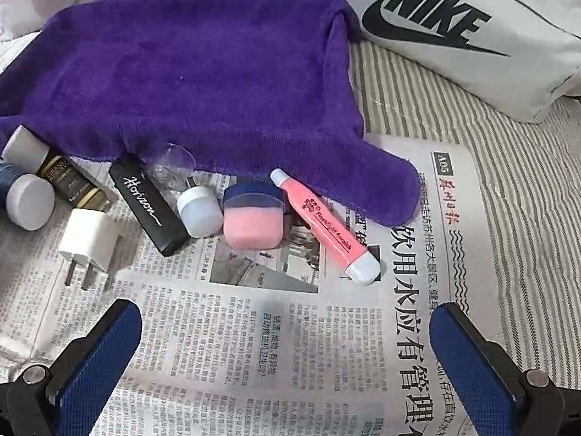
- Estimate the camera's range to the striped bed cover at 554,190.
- I'd say 23.5 cm.
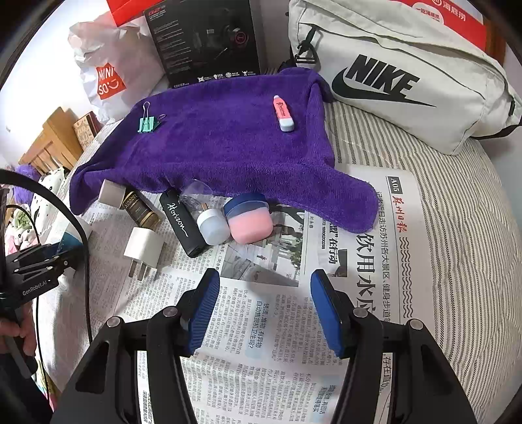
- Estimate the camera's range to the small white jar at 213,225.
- I'd say 15.0 cm.
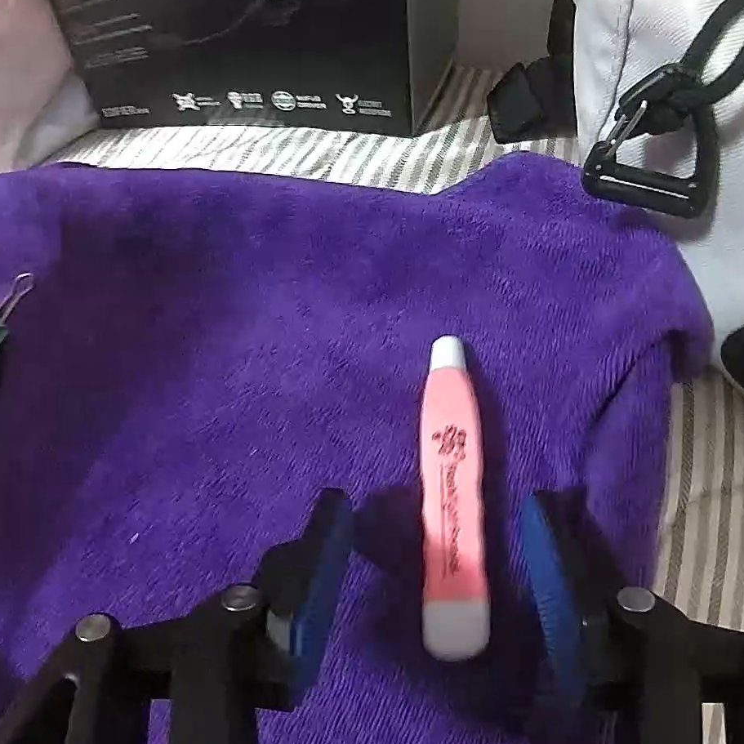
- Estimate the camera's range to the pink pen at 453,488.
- I'd say 12.5 cm.
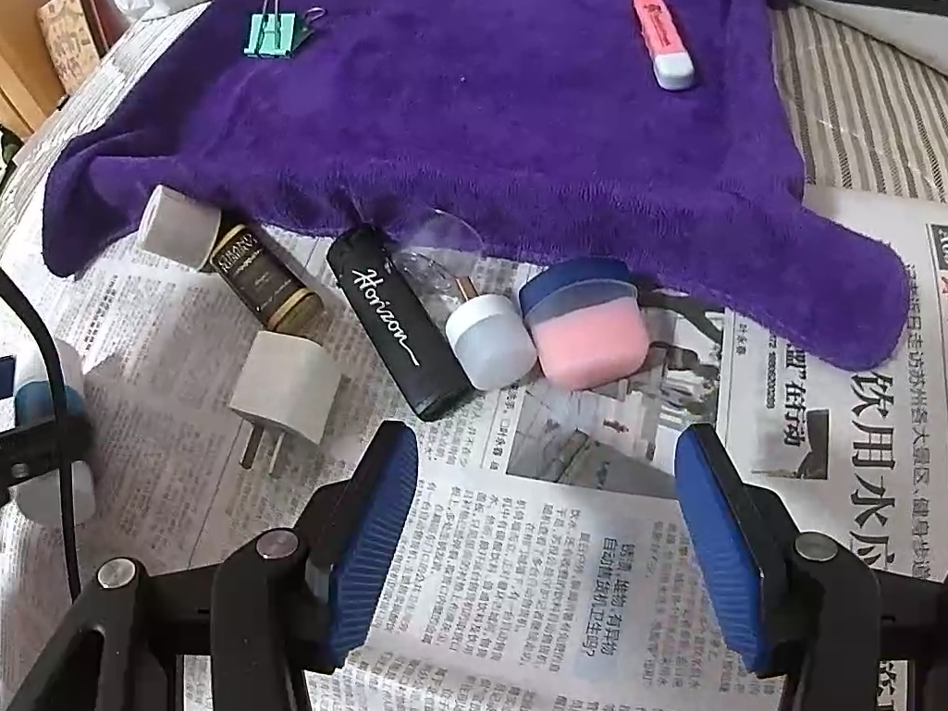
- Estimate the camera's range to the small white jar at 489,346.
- I'd say 16.5 cm.
